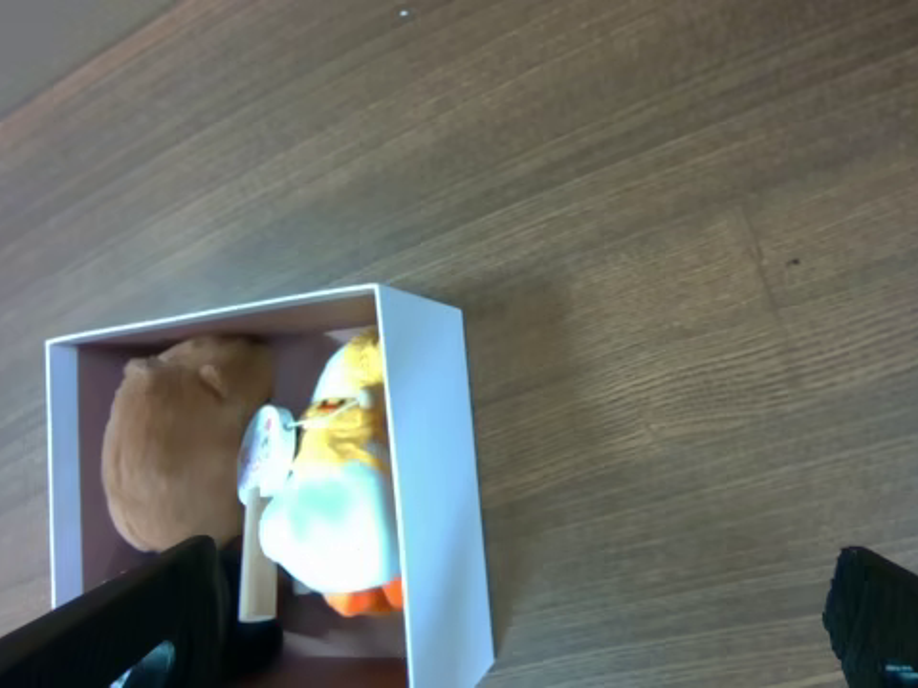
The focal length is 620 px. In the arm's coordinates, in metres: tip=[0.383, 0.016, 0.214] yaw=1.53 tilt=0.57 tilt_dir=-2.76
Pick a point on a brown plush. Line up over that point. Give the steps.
Brown plush: pixel (192, 394)
Spot straight below the gripper: (652, 449)
Offset right in the image: about -0.209 m
Offset up in the image: about 0.024 m
Image right, in the arm's axes = (cos(yaw), sin(yaw)) = (cos(1.53), sin(1.53)) = (0.041, 0.999)
Image up, in the arm's axes = (-sin(yaw), cos(yaw)) = (-0.999, 0.041)
Move = offset right * image right + offset up * image up = -0.209 * (0.041, 0.999) + 0.024 * (-0.999, 0.041) = (-0.033, -0.208) m
Goal = tip + move = (0.383, 0.016) + (-0.033, -0.208) = (0.350, -0.192) m
Length of the move = sqrt((-0.033)^2 + (-0.208)^2) = 0.211 m
Lined up before moving (within 0.02 m)? 0.211 >= 0.02, so no
